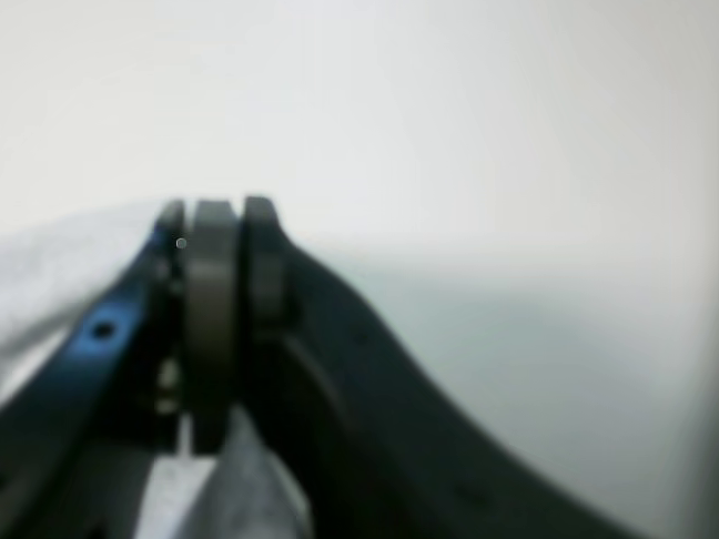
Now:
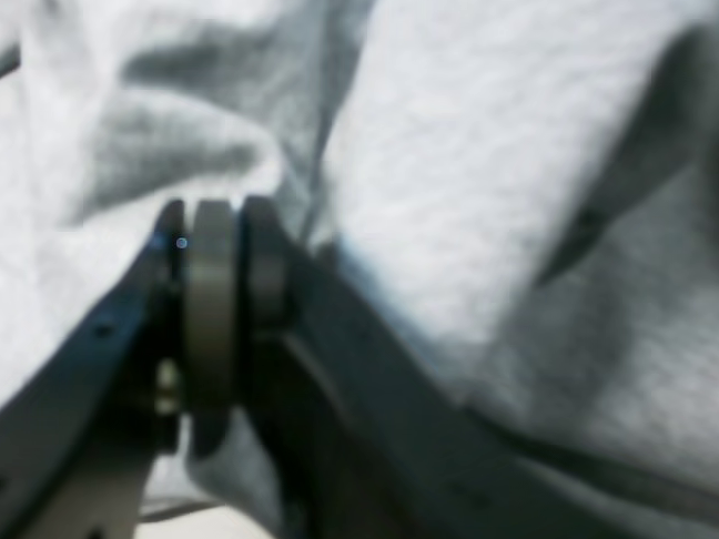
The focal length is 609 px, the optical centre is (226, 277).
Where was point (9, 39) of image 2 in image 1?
out of view
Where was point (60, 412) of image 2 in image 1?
on the gripper
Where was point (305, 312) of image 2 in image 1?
on the gripper
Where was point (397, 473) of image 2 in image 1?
on the gripper
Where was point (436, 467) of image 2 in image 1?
on the gripper
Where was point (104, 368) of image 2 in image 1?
on the gripper
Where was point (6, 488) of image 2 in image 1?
on the gripper
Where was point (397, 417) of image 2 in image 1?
on the gripper
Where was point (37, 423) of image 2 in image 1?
on the gripper
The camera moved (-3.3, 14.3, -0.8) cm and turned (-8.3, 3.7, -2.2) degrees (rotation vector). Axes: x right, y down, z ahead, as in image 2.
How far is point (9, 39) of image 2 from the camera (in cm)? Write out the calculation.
Match in image 1: out of view, so can't triangulate
Depth ≈ 21.9 cm
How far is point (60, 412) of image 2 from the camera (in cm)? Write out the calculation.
Match in image 1: it moves with the camera, so can't triangulate
Depth ≈ 6.9 cm
